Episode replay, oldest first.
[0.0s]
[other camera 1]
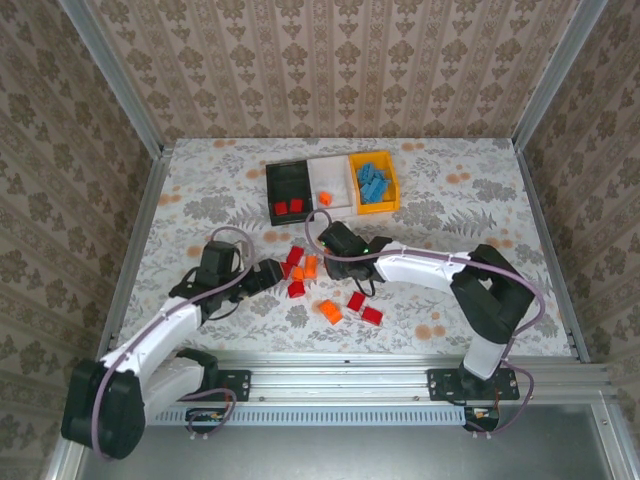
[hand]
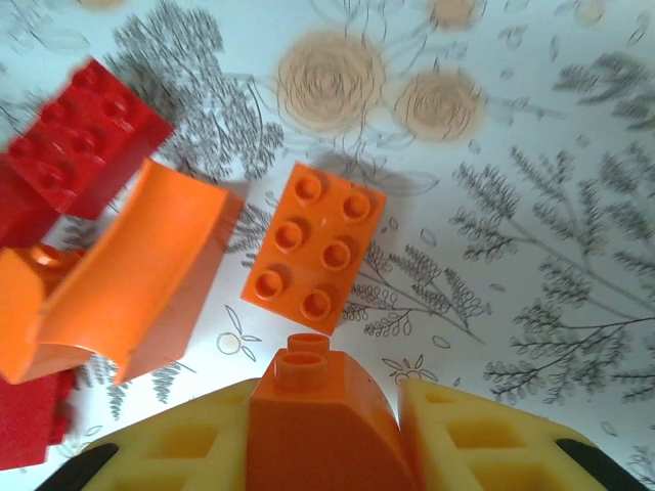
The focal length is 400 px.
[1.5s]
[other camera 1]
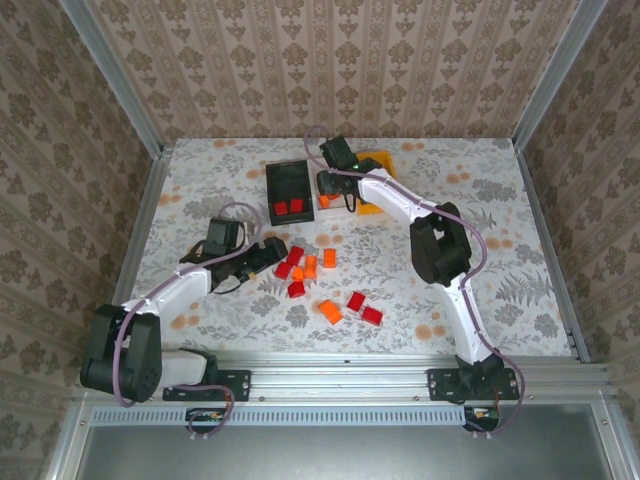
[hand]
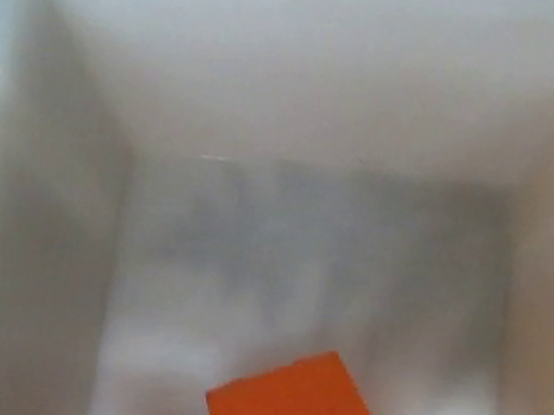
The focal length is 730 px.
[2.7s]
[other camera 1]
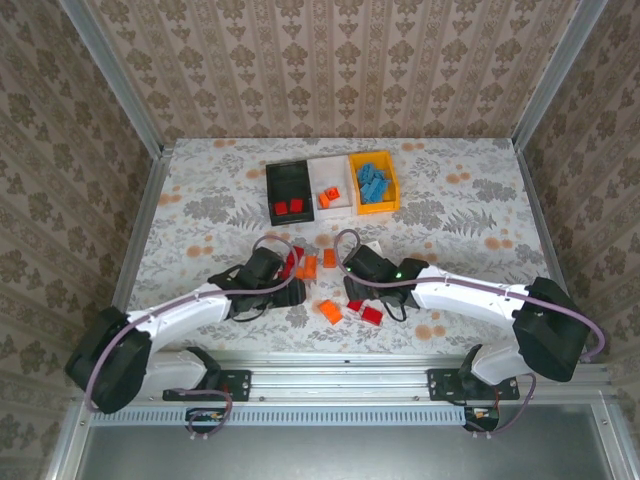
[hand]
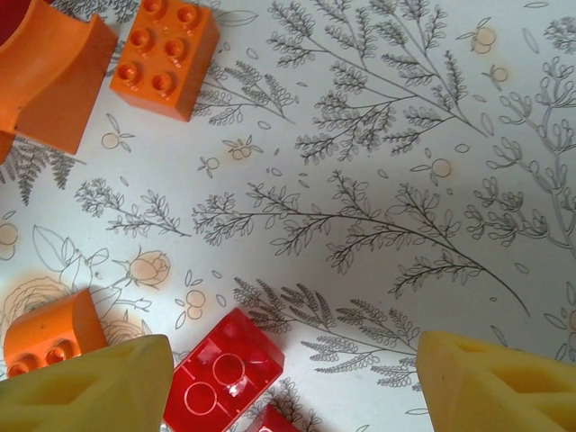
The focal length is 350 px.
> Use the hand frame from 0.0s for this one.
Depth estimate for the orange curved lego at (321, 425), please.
About 2.7in.
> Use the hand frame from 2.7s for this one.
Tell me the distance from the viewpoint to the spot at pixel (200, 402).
About 5.5in.
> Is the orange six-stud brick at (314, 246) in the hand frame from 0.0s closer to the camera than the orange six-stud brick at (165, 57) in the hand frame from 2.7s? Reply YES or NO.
YES.
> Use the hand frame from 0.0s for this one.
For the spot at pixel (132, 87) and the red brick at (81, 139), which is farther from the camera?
The spot at pixel (132, 87).
